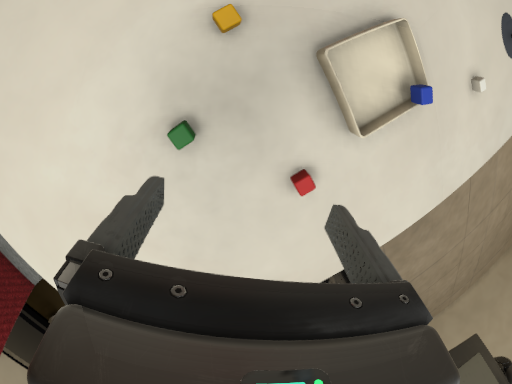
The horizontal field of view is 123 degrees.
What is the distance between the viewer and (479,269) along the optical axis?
237.2 centimetres

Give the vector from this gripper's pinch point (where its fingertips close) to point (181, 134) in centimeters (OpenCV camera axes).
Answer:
(-7.7, -7.1, 9.3)

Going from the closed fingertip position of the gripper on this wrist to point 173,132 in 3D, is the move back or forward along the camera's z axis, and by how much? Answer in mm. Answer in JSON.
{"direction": "forward", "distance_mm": 90}

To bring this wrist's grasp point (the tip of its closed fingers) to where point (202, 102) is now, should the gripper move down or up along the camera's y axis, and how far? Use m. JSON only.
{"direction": "up", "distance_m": 0.111}

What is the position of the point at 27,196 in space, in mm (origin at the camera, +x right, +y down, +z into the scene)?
(-373, 7, 261)

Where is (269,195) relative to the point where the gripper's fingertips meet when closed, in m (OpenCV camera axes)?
(0.023, -0.003, 0.172)

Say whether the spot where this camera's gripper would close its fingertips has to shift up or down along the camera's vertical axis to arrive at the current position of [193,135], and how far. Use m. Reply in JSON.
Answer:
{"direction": "up", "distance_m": 0.071}

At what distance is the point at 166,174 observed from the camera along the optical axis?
0.288 m

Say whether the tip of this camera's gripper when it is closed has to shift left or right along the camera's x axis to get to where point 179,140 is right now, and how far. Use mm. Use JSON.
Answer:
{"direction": "left", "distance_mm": 80}

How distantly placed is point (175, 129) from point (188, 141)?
2.0cm

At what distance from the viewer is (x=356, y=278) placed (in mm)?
111

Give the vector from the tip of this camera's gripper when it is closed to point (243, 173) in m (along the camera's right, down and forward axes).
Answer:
(-0.012, -0.032, 0.152)

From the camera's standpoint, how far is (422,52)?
251 mm

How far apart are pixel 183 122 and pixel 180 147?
1.10 inches

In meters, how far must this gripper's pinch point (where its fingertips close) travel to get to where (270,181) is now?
0.166

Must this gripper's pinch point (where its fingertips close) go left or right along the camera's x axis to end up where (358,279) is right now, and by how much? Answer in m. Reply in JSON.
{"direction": "right", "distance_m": 0.057}

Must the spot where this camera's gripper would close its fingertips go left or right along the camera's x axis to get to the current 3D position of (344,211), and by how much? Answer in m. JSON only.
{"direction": "right", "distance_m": 0.062}

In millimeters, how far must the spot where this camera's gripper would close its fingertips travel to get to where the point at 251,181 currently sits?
160

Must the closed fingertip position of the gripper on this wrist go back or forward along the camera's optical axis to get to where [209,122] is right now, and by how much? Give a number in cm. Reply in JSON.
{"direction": "forward", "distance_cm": 11.5}

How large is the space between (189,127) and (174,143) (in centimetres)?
2.5
